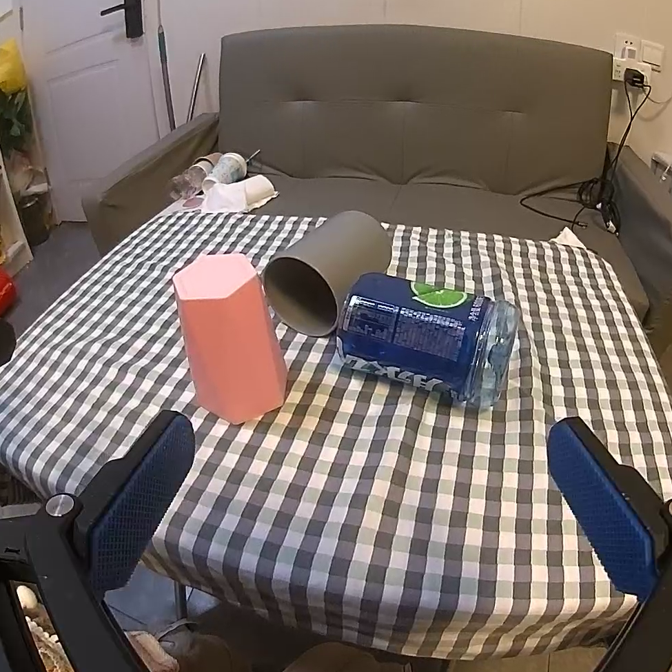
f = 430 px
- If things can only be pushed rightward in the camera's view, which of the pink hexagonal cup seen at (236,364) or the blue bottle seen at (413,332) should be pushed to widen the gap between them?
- The blue bottle
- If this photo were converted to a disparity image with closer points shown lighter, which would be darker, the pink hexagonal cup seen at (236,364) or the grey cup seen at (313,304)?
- The grey cup
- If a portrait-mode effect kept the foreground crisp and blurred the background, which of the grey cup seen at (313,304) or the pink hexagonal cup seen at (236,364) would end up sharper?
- The pink hexagonal cup
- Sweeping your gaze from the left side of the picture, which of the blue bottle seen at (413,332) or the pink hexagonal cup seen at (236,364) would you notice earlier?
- The pink hexagonal cup
